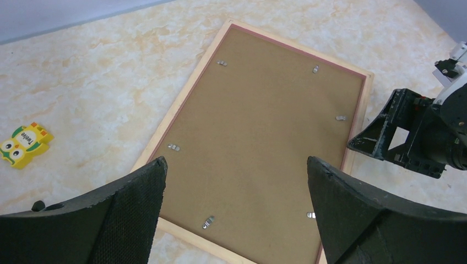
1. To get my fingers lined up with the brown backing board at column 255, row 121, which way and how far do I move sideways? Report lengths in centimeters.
right 3.3 centimeters
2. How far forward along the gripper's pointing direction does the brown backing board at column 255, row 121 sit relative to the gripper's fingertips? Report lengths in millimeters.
about 223 millimeters
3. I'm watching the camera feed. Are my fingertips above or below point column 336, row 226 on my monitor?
above
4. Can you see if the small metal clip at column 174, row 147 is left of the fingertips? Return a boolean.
true
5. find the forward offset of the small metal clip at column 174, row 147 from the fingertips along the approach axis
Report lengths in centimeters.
about 16.7 centimeters
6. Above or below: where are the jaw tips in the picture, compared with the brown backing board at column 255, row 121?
below
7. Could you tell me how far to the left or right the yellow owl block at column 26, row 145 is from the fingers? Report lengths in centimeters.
left 34.3 centimeters
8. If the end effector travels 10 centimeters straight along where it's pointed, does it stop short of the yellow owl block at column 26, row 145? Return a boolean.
true
